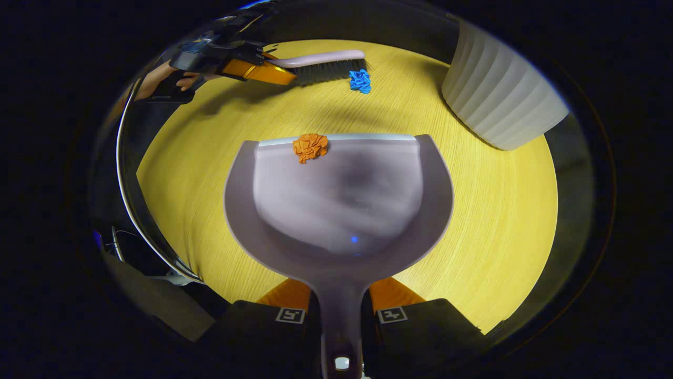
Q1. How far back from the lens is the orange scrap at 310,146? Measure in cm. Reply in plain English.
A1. About 17.6 cm from the camera.

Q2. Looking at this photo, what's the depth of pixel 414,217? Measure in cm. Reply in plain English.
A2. Estimated at 16.3 cm.

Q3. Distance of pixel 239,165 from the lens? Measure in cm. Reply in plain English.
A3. Estimated at 15.8 cm.

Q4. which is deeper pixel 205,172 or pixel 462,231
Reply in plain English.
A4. My answer is pixel 205,172.

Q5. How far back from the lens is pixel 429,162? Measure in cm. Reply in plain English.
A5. About 16.2 cm.

